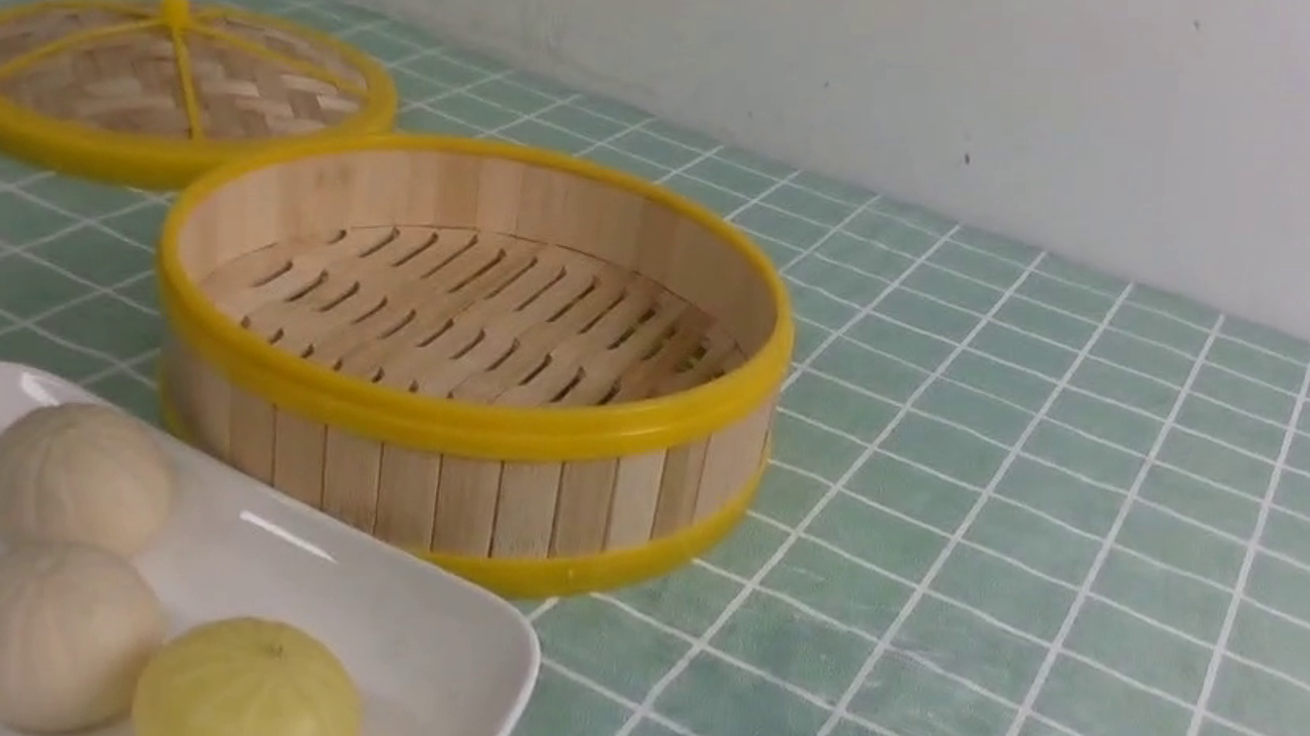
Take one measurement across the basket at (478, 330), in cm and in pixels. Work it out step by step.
Physical size ~ 20.8 cm
Edge pixels: (161, 273), (768, 439)
Size in pixels = sqrt((768 - 161)**2 + (439 - 273)**2) = 629 px
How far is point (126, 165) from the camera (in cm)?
66.7
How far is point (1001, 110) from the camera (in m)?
0.77
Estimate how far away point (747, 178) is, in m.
0.82
